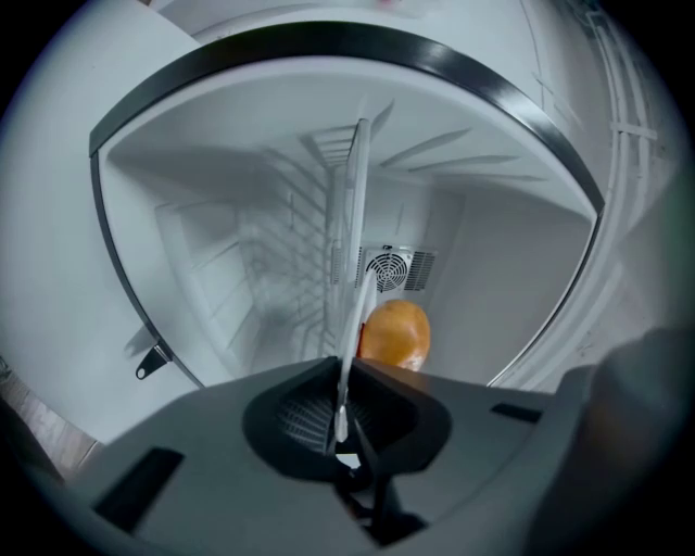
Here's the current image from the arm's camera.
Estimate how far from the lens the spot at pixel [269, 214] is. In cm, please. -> About 24.4 cm
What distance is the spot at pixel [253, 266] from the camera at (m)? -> About 0.276 m
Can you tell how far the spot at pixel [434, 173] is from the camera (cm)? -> About 17.2 cm
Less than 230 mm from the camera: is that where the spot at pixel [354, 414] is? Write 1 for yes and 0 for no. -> 1
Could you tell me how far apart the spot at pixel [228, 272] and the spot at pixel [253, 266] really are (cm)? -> About 6.7 cm
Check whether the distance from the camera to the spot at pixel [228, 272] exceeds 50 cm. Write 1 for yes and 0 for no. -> 0
